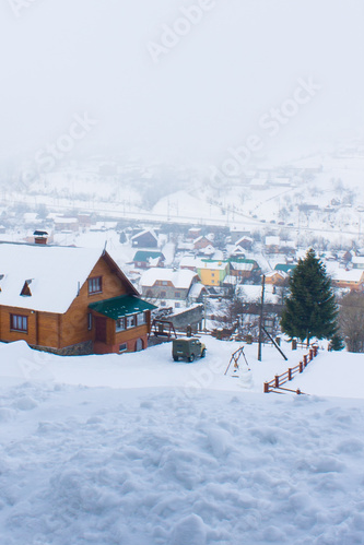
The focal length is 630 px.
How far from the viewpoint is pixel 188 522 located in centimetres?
544

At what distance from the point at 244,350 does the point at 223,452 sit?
22.9 meters

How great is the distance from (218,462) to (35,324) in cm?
2123

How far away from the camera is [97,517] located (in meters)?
5.74

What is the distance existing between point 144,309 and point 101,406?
20.0m

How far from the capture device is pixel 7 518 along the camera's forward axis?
19.2ft

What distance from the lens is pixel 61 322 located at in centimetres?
2610

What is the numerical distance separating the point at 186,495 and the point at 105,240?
74.4 ft

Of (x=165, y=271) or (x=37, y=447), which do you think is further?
(x=165, y=271)

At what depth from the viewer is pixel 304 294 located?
34.4m

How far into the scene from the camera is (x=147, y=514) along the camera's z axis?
570 cm

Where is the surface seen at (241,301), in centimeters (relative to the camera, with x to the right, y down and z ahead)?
(551, 269, 6167)

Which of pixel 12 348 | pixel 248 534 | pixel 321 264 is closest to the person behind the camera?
pixel 248 534

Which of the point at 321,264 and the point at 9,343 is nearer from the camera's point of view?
the point at 9,343

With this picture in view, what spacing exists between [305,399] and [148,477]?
3.61 meters

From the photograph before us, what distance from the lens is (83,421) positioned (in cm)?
798

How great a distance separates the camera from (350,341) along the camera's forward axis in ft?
164

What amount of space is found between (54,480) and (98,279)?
2189cm

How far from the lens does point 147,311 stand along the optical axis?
29167 millimetres

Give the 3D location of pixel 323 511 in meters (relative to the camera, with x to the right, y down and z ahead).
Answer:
(1.13, 1.92, 5.60)

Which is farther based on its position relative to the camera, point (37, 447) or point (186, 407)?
point (186, 407)

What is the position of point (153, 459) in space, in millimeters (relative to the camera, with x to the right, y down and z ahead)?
(-295, 1788, 6420)

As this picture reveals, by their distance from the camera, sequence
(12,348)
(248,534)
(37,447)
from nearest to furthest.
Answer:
1. (248,534)
2. (37,447)
3. (12,348)
